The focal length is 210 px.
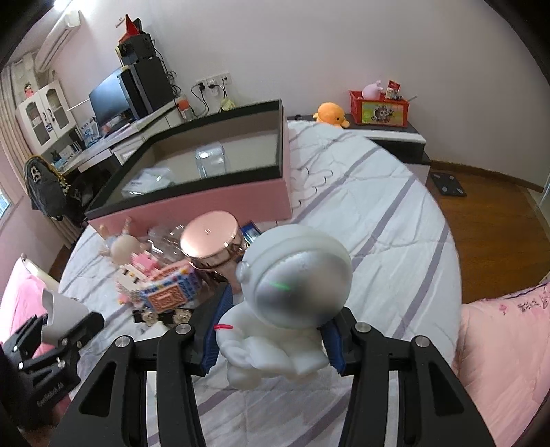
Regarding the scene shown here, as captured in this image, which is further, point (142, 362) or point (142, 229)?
point (142, 229)

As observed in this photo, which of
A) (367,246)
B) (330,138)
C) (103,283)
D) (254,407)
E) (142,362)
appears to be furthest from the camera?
(330,138)

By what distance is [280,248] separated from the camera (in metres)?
0.075

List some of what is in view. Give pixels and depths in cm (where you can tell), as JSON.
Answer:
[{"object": "clear container", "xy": [211, 160]}, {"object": "rose-gold lidded jar", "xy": [211, 240], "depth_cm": 13.8}]

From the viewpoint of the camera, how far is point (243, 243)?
147 mm

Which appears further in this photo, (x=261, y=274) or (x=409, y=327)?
(x=409, y=327)

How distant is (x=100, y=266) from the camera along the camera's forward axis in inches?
8.57

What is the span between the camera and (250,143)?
329mm

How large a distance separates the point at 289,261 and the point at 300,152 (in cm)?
24.7

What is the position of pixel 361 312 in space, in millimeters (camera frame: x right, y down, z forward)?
(62, 53, 130)

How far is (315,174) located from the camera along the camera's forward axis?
240mm

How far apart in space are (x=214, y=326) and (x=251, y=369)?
2.4 centimetres

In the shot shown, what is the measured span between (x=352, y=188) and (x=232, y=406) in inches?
8.86

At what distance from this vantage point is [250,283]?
7.8 cm

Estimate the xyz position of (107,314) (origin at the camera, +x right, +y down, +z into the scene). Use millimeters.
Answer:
(-177, 85, 167)

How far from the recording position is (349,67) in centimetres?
90.9

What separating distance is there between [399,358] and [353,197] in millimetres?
170

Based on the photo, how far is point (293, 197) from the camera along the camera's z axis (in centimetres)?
22.2
